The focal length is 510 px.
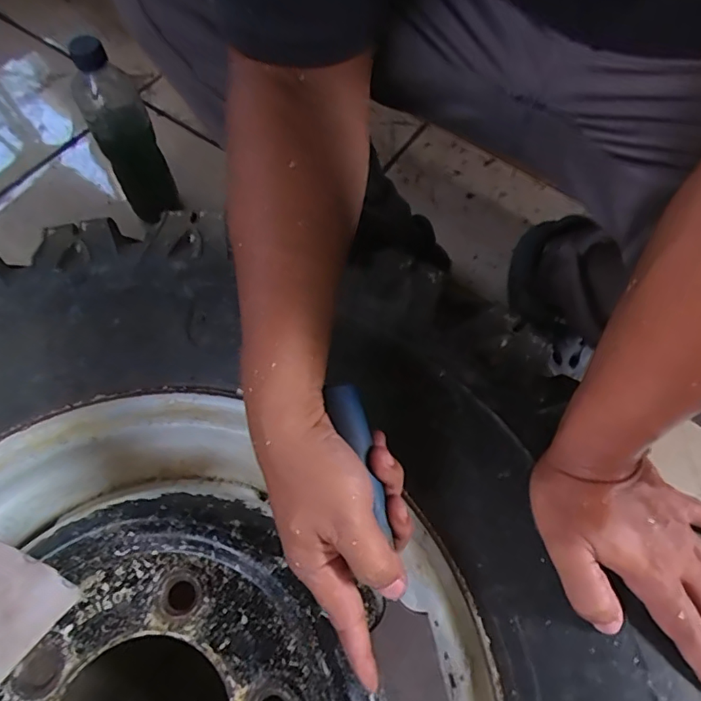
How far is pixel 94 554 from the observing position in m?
0.357

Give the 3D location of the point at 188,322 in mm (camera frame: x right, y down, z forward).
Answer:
(-124, -22, 391)

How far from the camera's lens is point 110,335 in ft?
1.245

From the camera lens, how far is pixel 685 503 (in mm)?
331

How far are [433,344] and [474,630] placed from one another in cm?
19.5

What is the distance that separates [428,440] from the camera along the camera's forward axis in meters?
0.353

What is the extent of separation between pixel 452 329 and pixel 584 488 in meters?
0.150

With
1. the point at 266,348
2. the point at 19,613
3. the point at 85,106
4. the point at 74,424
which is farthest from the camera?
the point at 85,106

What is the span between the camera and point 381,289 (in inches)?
16.39

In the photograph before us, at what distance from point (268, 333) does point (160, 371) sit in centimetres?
14.5

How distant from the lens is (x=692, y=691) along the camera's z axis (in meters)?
0.296

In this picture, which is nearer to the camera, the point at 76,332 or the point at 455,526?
the point at 455,526

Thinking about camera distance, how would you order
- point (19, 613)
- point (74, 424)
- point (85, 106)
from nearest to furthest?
point (19, 613)
point (74, 424)
point (85, 106)

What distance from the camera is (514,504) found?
33.9cm

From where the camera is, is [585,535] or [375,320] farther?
[375,320]

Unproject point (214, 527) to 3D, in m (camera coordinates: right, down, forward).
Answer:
(-0.097, 0.126, 0.362)

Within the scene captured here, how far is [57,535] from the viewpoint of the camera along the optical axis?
364 mm

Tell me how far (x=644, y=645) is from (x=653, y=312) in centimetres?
20.7

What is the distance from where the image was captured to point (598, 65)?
0.332 metres

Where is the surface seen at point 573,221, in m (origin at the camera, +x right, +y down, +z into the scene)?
(0.247, -0.143, 0.563)

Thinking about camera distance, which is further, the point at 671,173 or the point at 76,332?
the point at 76,332

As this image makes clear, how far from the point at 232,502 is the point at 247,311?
0.543 feet

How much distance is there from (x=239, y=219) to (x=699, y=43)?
282 millimetres
